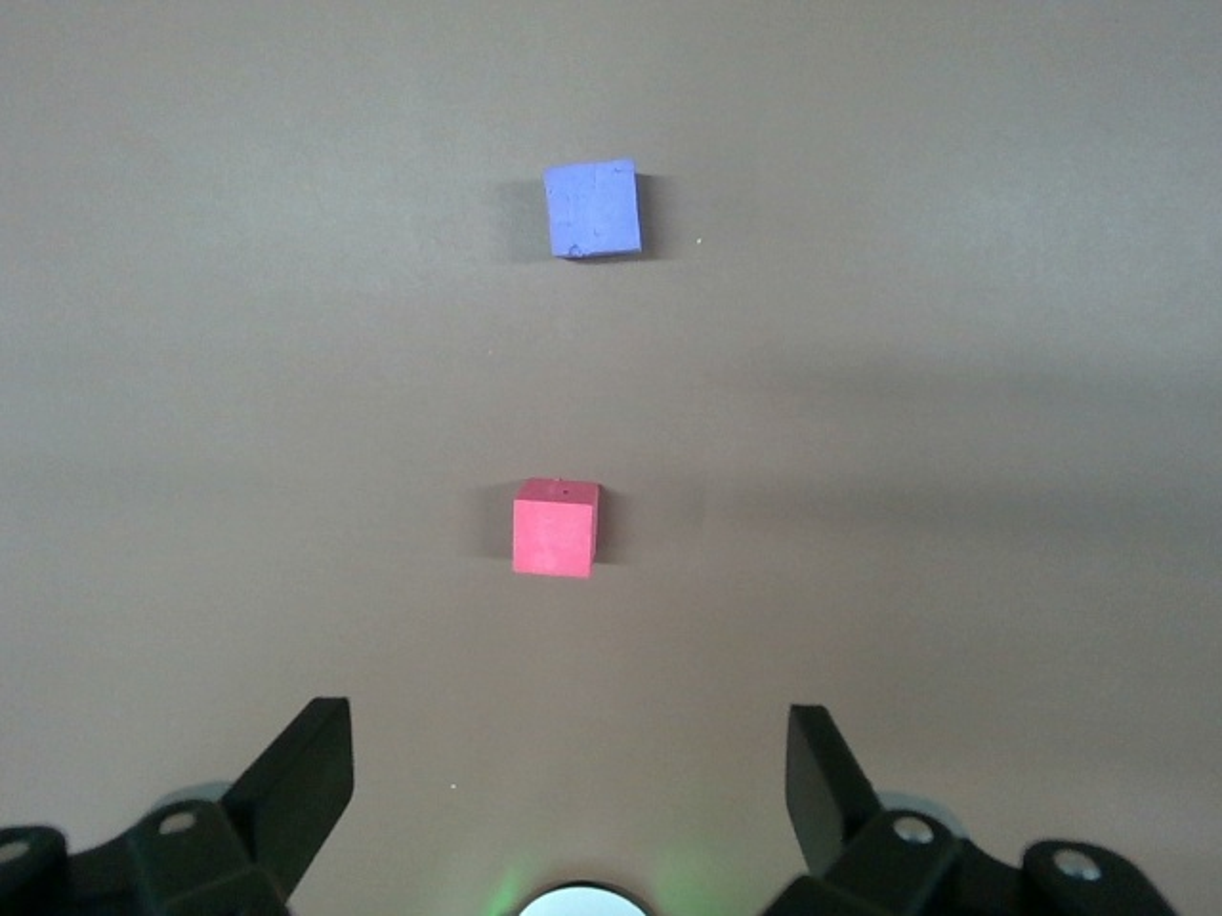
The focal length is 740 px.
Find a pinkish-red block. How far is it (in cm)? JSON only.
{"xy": [554, 510], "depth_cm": 55.6}
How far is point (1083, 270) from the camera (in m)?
0.552
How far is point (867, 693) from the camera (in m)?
0.645
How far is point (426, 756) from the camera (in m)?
0.683
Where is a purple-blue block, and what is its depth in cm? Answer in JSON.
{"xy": [592, 195], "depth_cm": 50.1}
